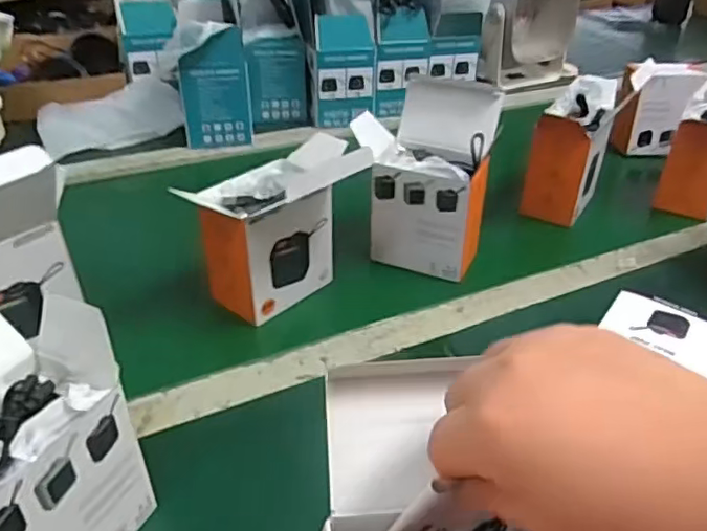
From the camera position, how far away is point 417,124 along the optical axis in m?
0.619

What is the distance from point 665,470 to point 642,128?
0.778m

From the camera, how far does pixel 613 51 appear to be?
1.294 m

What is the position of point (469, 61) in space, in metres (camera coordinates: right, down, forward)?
(0.176, -0.308, 0.937)

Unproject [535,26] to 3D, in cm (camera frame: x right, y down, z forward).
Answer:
(32.4, -42.4, 109.8)

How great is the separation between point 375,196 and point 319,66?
333mm

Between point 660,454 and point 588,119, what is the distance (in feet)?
1.948

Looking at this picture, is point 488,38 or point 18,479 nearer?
point 18,479

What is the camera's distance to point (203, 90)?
0.797m

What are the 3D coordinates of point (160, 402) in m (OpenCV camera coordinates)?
(-0.143, 0.103, 0.467)

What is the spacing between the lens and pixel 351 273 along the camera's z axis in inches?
25.11

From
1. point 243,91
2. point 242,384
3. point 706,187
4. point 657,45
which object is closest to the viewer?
point 242,384

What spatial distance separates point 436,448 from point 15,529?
0.212m

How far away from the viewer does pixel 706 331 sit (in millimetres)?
532

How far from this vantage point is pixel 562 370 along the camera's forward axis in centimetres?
18.8

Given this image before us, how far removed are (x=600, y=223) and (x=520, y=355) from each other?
771 millimetres

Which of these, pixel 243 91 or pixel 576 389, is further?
pixel 243 91

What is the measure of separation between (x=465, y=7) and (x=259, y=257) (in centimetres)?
56.8

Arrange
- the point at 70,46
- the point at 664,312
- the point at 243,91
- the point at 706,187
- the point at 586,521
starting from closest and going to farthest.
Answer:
the point at 586,521 → the point at 664,312 → the point at 706,187 → the point at 243,91 → the point at 70,46

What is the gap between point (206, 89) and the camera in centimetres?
79.7

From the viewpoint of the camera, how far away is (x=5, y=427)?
0.312 metres

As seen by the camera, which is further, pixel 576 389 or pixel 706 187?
pixel 706 187

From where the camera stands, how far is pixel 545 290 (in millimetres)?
581
